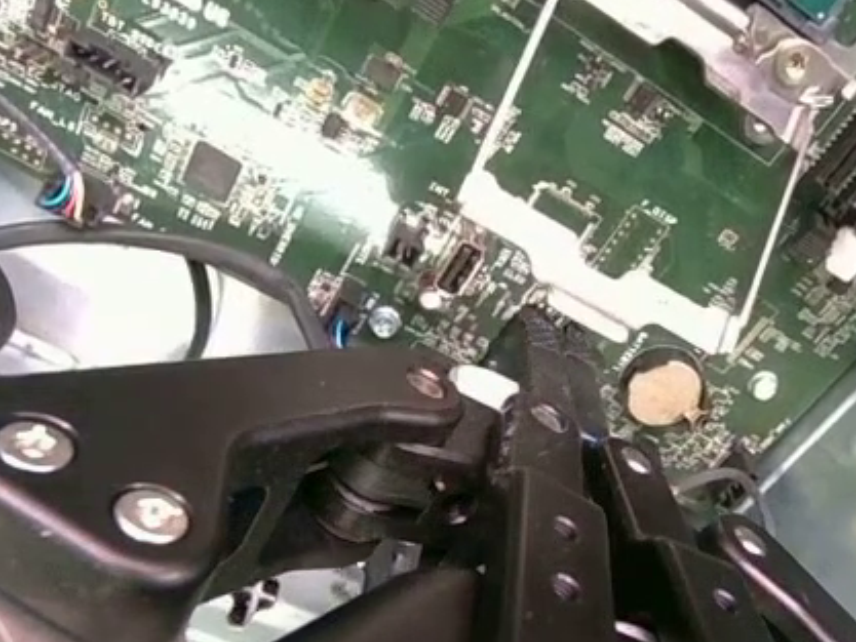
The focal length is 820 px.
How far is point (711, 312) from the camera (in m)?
0.158
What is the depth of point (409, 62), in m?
0.172
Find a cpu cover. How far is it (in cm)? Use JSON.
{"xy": [503, 105], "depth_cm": 17.4}
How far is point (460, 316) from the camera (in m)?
0.205
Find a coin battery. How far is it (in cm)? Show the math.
Position in the image: (664, 394)
Endpoints: (625, 390), (703, 390)
Size in pixels = 703 - 625 = 78 px
Real size ~ 2.0 cm
Distance from the camera = focal length * real size / size in pixels = 820 * 2.0 / 78 = 21.0 cm
